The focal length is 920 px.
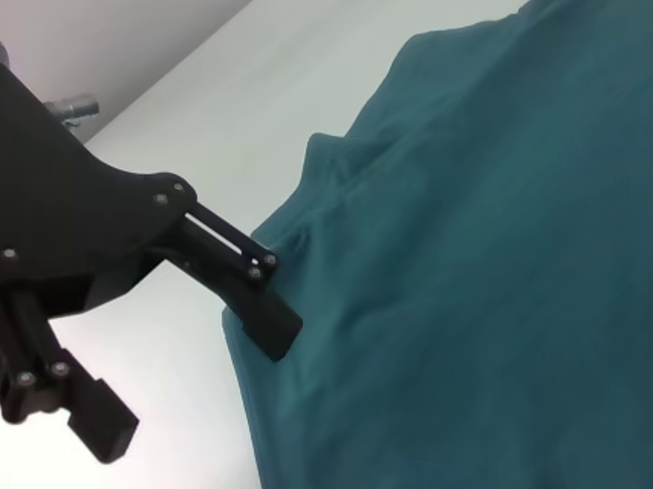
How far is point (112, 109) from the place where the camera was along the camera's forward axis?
81.4 centimetres

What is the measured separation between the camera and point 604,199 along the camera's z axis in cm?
41.0

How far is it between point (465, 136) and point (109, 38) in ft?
1.37

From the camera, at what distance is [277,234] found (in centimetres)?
53.1

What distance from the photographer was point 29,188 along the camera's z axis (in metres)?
0.32

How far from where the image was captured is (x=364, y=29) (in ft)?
2.14

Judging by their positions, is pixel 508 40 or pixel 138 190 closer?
pixel 138 190

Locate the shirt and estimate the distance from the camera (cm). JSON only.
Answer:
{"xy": [607, 248], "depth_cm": 39.0}

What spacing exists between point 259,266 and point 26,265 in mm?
85

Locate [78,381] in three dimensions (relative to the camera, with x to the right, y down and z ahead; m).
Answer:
(-0.075, 0.042, 0.287)

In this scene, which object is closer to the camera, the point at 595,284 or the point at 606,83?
the point at 595,284

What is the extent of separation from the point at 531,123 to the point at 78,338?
30.9cm

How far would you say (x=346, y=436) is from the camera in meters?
0.41

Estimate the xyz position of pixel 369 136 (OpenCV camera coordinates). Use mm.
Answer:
(25, -64, 542)

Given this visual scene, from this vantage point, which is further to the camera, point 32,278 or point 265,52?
point 265,52

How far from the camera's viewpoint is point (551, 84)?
1.585ft

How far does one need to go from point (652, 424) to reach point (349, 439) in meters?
0.13

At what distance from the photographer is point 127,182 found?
0.33m
